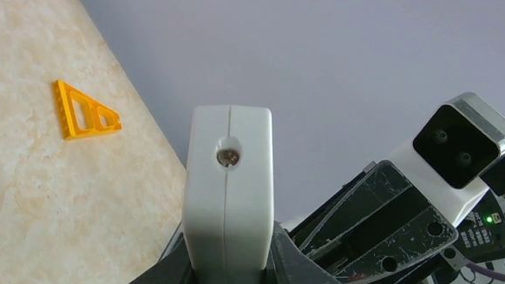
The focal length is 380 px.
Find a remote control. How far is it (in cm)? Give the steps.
Location: (227, 197)
Edge pixels: (182, 225), (272, 225)
Apparent span = 272 - 182 = 90 px
Real span ≈ 2.0 cm
Depth = focal length * real span / apparent span = 380 * 2.0 / 90 = 8.4 cm
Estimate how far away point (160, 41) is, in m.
0.793
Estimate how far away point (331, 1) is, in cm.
69.7
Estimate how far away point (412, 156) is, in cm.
23.5
